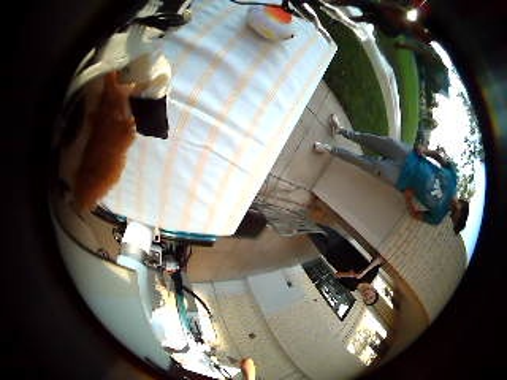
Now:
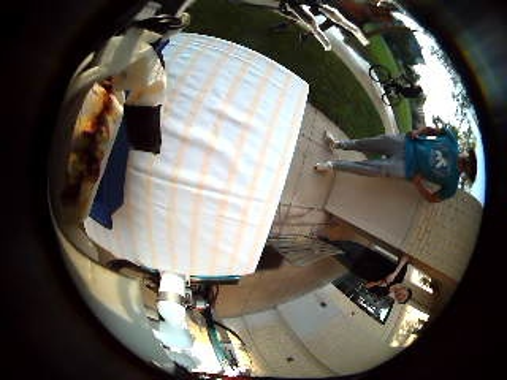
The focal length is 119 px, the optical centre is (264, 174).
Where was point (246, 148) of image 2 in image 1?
[259, 75]
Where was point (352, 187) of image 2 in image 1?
[344, 176]
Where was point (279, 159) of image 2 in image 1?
[293, 102]
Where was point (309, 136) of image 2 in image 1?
[315, 113]
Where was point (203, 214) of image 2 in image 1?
[186, 144]
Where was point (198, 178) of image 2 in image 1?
[192, 94]
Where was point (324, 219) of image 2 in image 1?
[308, 200]
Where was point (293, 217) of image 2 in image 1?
[280, 191]
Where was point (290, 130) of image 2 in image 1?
[311, 77]
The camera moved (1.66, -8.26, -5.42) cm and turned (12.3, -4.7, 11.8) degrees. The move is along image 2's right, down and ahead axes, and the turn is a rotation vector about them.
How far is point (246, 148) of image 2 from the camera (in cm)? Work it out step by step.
In image 1: (259, 75)
Lens distortion: too large to triangulate
Estimated depth: about 28.6 cm
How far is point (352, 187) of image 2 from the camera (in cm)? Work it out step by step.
In image 1: (344, 176)
Lens distortion: too large to triangulate
Estimated depth: about 130.1 cm
